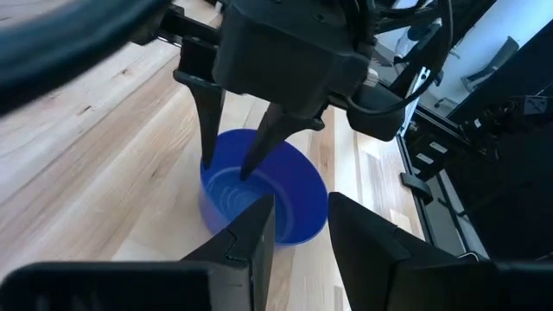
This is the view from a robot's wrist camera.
point [291, 155] range from camera (mm) = 290
point [181, 189] distance from lens (mm) = 251
estimated depth of point [531, 157] (mm) = 2054
foreground pick, point [326, 15] vs point [311, 286] = point [326, 15]
viewer distance to point [110, 215] (mm) = 208
point [481, 150] distance from viewpoint (mm) = 684
